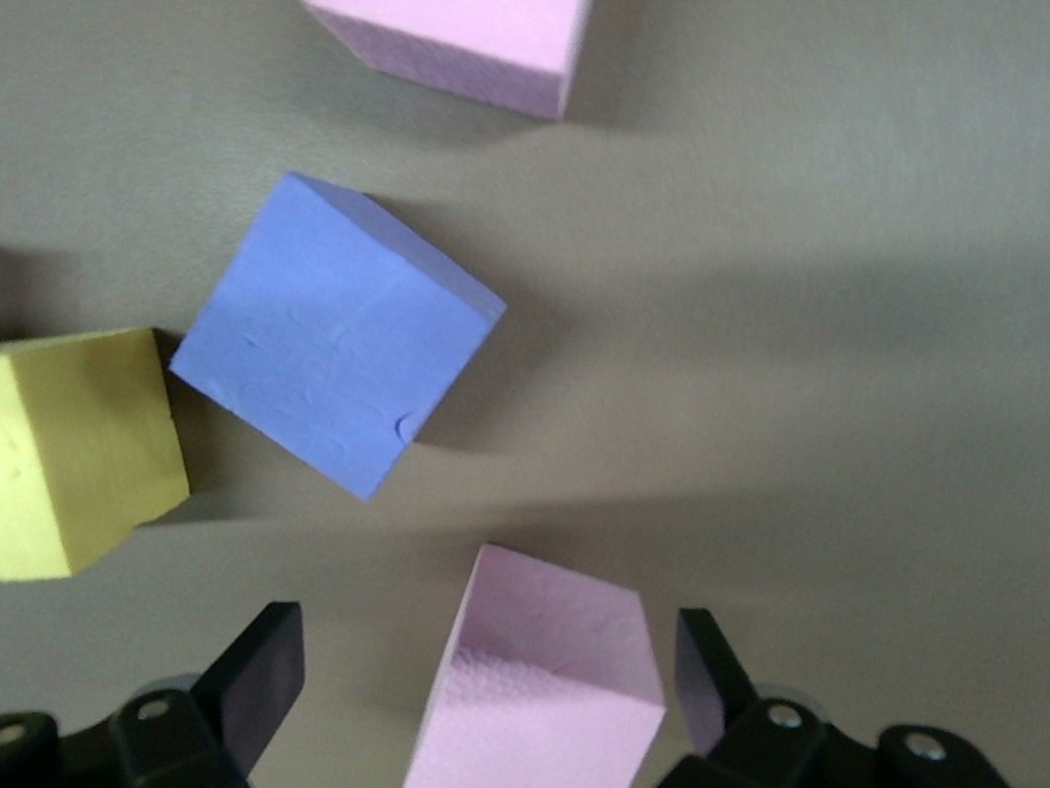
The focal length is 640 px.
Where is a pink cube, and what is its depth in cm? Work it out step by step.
Pixel: (545, 696)
Opposite edges: (442, 663), (656, 734)
Span in the image = √((656 - 442)² + (734 - 663)²) = 225 px
Physical span ≈ 6.1 cm
Distance from the camera = focal length × physical span / span in the image = 640 × 6.1 / 225 = 17.4 cm
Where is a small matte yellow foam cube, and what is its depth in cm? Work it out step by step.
Pixel: (92, 468)
Opposite edges: (74, 335), (97, 559)
Span in the image = √((97 - 74)² + (559 - 335)²) = 225 px
Physical span ≈ 6.5 cm
Distance from the camera = focal length × physical span / span in the image = 640 × 6.5 / 225 = 18.5 cm
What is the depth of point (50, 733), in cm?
9.8
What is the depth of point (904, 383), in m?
0.21
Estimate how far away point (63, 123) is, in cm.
20.2
